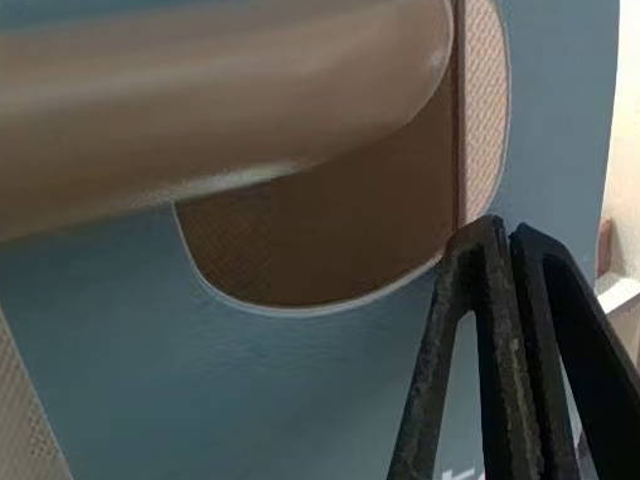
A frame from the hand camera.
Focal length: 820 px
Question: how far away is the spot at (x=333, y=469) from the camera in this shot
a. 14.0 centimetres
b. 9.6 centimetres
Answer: a

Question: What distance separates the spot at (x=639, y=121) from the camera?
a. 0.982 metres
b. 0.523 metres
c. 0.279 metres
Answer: a

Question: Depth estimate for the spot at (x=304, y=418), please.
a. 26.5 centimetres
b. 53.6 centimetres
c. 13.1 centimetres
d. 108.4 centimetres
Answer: c

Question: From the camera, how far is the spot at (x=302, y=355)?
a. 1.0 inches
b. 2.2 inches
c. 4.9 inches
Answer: c

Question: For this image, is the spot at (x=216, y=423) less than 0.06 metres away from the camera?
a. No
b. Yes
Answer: a

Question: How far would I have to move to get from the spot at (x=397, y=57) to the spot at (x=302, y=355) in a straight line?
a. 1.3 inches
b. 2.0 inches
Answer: b

